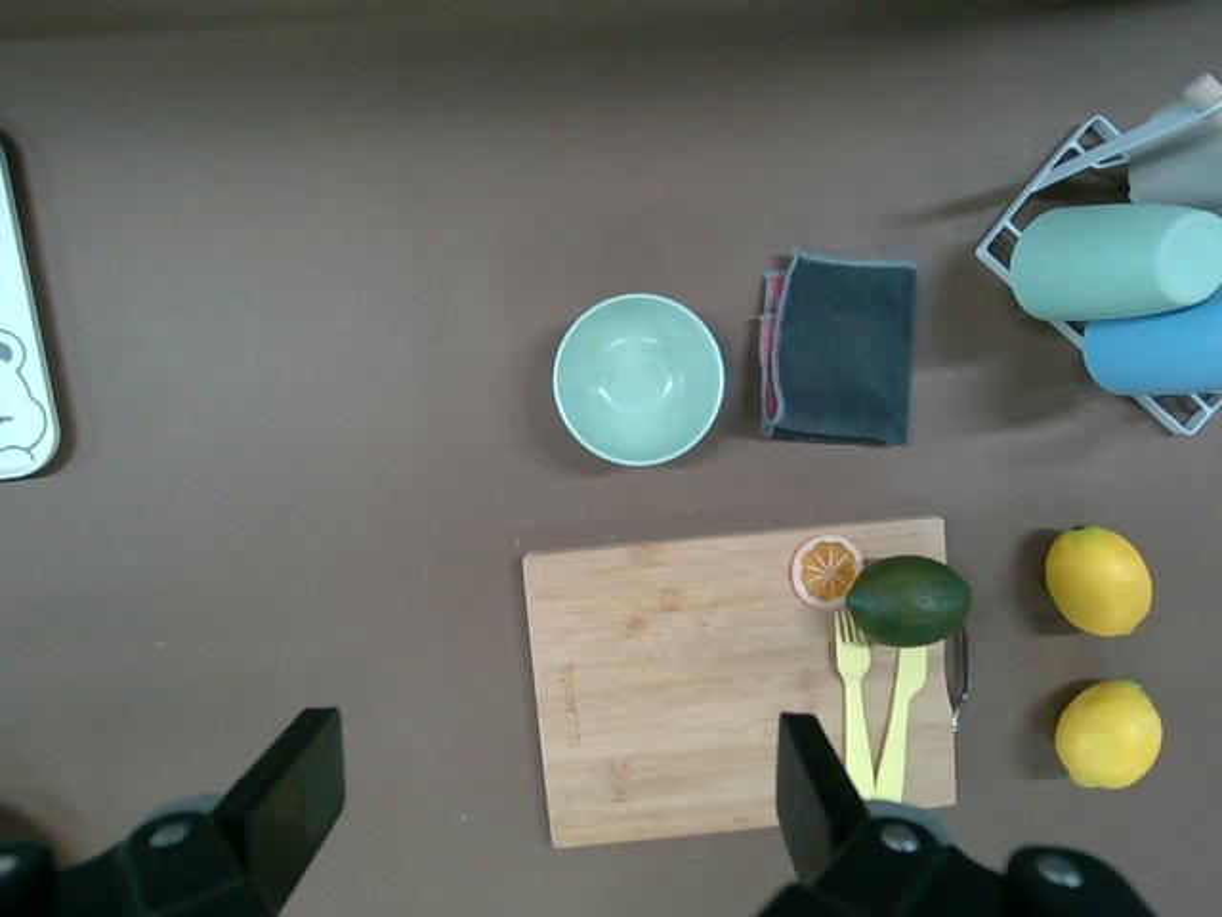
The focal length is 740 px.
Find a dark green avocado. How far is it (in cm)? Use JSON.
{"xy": [909, 598], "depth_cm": 52.0}
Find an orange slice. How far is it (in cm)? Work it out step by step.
Pixel: (827, 568)
Edge pixels: (804, 602), (842, 538)
Apparent size = sqrt((842 - 804)**2 + (602 - 538)**2) = 74 px
True size ~ 5.8 cm
Distance = focal length * true size / apparent size = 740 * 5.8 / 74 = 58.0 cm
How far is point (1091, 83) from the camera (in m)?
0.57
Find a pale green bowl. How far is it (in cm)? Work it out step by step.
Pixel: (640, 377)
Edge pixels: (552, 380), (724, 380)
Apparent size = 724 - 552 = 172 px
True size ~ 12.2 cm
Distance = focal length * true size / apparent size = 740 * 12.2 / 172 = 52.5 cm
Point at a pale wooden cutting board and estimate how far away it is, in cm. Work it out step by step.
Pixel: (737, 681)
Edge pixels: (731, 536), (758, 827)
Apparent size = sqrt((758 - 731)**2 + (827 - 536)**2) = 292 px
True size ~ 23.9 cm
Distance = focal length * true size / apparent size = 740 * 23.9 / 292 = 60.6 cm
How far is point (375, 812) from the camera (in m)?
0.59
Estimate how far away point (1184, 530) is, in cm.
59.7
